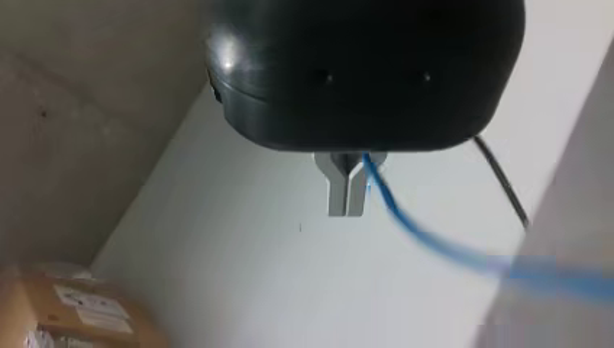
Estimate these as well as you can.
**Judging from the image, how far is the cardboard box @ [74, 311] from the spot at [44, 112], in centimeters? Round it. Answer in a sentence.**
A straight line from the cardboard box @ [74, 311] to the spot at [44, 112] would be 101 cm long.

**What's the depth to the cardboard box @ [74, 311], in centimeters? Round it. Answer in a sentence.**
The cardboard box @ [74, 311] has a depth from the camera of 119 cm.

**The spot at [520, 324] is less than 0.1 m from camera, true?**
No

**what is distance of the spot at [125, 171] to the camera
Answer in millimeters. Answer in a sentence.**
From the viewpoint of this photo, the spot at [125, 171] is 2054 mm away.

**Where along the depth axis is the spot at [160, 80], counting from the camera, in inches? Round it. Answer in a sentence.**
From the viewpoint of this photo, the spot at [160, 80] is 82 in away.

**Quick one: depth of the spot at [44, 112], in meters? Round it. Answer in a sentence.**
The z-distance from the camera to the spot at [44, 112] is 1.81 m.

